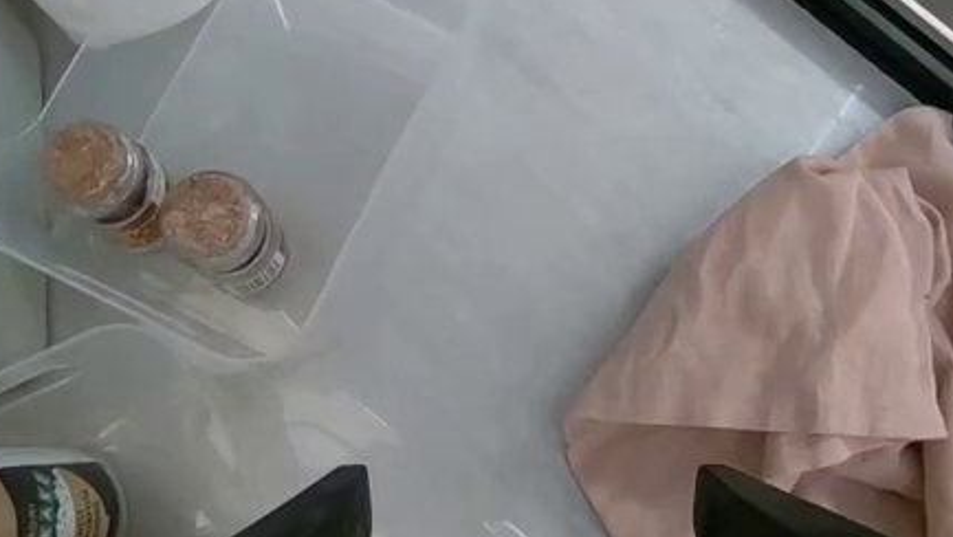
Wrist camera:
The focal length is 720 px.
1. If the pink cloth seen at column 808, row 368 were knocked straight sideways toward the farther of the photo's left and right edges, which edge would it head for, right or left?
left
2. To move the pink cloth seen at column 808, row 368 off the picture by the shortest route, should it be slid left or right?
right
